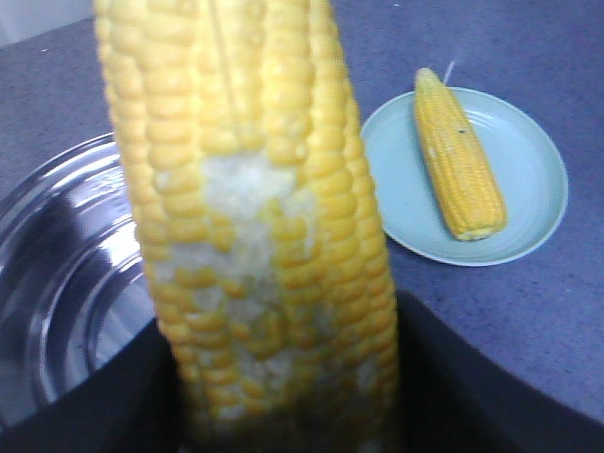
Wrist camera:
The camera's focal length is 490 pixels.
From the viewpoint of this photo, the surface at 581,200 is 47.3 cm away.
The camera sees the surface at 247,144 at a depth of 8.4 cm.
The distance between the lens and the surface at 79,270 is 37.7 cm.
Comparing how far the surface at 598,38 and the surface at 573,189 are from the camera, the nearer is the surface at 573,189.
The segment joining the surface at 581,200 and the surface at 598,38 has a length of 21.6 cm.
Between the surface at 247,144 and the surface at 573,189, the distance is 47.6 cm.
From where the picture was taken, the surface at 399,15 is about 57.3 cm away.
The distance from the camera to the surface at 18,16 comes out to 52.0 cm.
